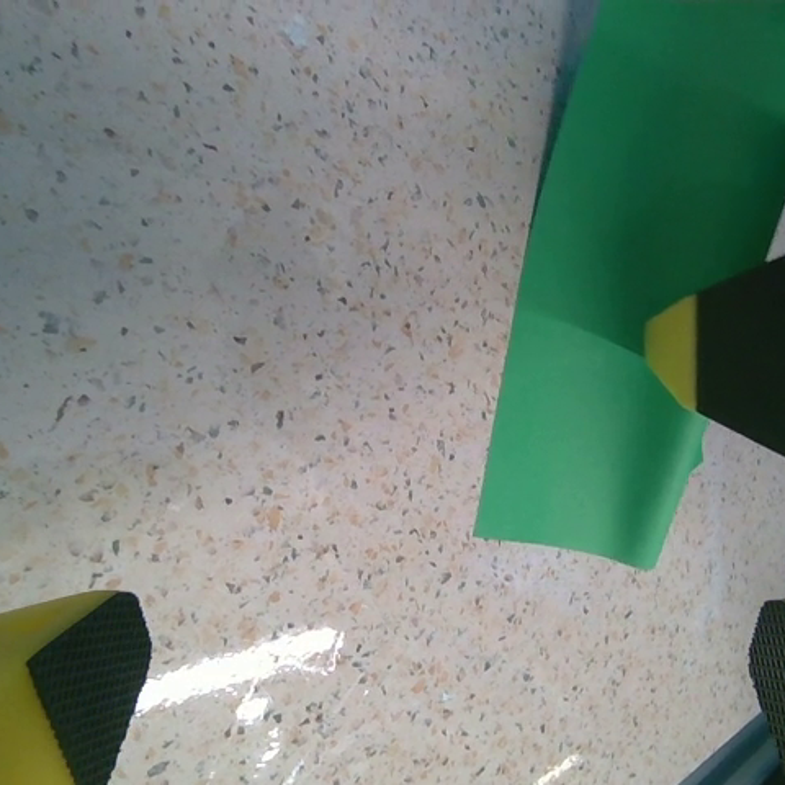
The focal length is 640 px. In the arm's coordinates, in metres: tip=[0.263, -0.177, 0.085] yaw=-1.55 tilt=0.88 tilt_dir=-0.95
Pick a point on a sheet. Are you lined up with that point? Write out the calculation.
Sheet: at (654, 244)
Spot straight below the gripper: (219, 534)
Offset right in the image ~ 0.150 m
Offset up in the image ~ 0.085 m
Image right, in the arm's axes = (cos(yaw), sin(yaw)) = (cos(-1.55), sin(-1.55)) = (0.021, -1.000)
Image up, in the arm's axes = (-sin(yaw), cos(yaw)) = (1.000, 0.021)
Move = offset right * image right + offset up * image up = 0.150 * (0.021, -1.000) + 0.085 * (1.000, 0.021) = (0.088, -0.148) m
Target = tip + move = (0.263, -0.177) + (0.088, -0.148) = (0.351, -0.325) m
Length of the move = sqrt(0.088**2 + (-0.148)**2) = 0.172 m
Lined up (within 0.02 m)? 0.172 >= 0.02, so no
